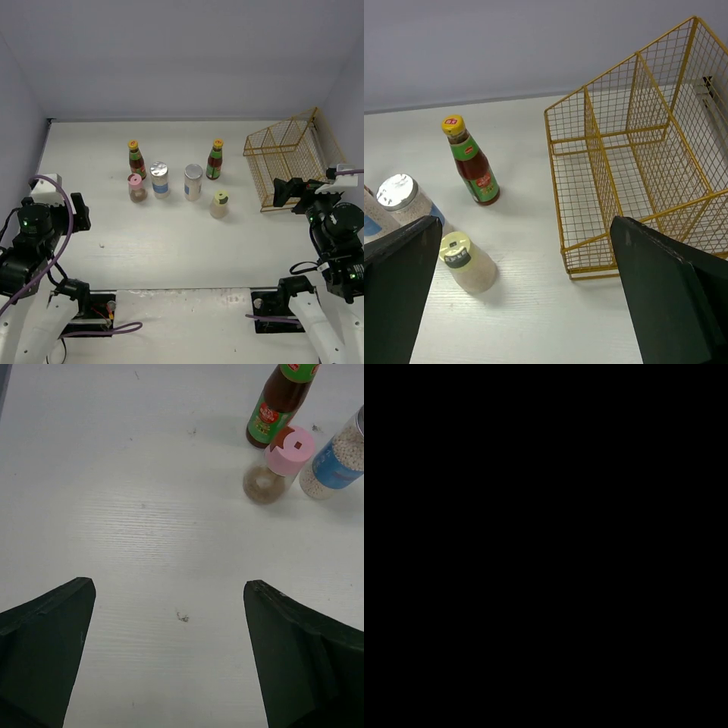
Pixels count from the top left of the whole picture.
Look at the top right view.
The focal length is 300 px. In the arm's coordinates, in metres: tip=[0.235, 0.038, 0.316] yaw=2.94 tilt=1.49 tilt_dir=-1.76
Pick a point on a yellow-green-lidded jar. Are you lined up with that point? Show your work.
Yellow-green-lidded jar: at (466, 261)
Going straight down, the gripper lands at: (568, 335)
Offset right in the picture ≈ -0.120 m
Offset up in the picture ≈ 0.074 m
Picture right, in the arm's axes = (cos(yaw), sin(yaw)) = (cos(2.94), sin(2.94)) = (-0.980, 0.200)
Picture up, in the arm's axes = (-sin(yaw), cos(yaw)) = (-0.200, -0.980)
Move = offset right × picture right + offset up × picture up = -0.120 × (-0.980, 0.200) + 0.074 × (-0.200, -0.980) = (0.103, -0.097) m
Target = tip + move = (0.235, 0.038) + (0.103, -0.097) = (0.338, -0.059) m
Length of the move = √(0.103² + (-0.097)²) = 0.141 m
Lined up (within 0.02 m)? 0.141 ≥ 0.02, so no
